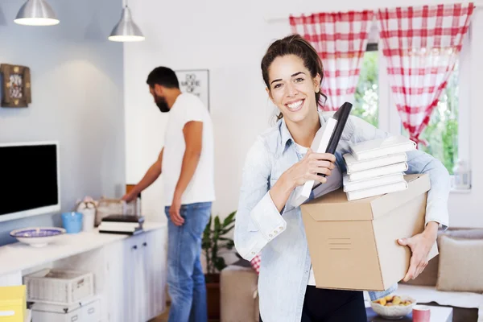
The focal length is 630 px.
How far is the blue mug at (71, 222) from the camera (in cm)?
387.3
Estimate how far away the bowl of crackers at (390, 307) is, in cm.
295.5
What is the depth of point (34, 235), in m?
3.446
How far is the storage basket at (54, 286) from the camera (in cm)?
345.9
